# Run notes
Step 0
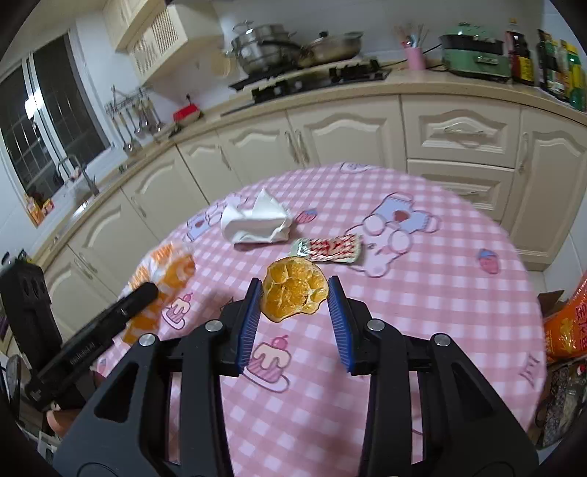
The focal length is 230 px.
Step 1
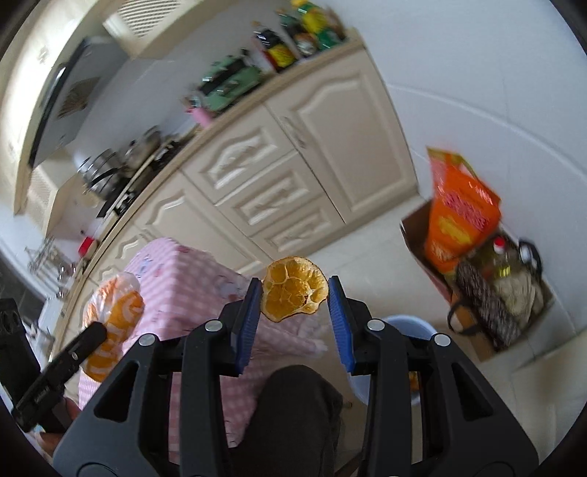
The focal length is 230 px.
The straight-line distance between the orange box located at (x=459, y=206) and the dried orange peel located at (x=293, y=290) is 63.1 cm.
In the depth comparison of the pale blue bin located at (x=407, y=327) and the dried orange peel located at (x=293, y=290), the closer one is the dried orange peel.
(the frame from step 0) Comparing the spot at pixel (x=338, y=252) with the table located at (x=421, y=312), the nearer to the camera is the table located at (x=421, y=312).
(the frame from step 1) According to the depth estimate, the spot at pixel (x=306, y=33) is 61.3 cm from the camera.
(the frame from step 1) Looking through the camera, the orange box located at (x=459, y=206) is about 52.9 cm away.
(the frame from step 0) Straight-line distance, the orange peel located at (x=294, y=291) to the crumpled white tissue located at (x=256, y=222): 16.0 cm.
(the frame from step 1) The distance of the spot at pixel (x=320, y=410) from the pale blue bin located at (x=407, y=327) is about 34.6 cm.
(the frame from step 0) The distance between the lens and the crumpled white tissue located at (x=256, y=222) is 27.0 cm.
